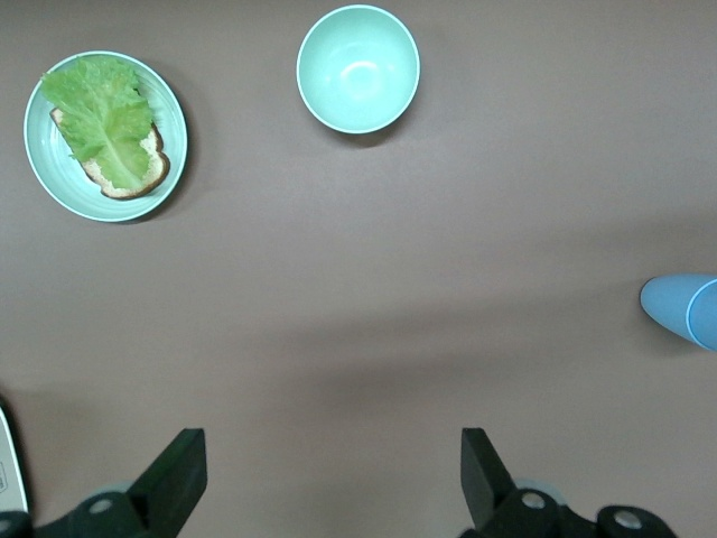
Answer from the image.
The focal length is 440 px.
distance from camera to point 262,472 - 58.6 cm
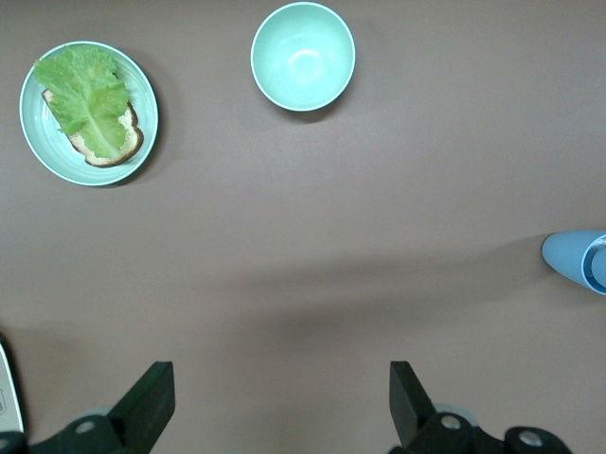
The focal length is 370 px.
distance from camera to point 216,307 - 56.7 cm
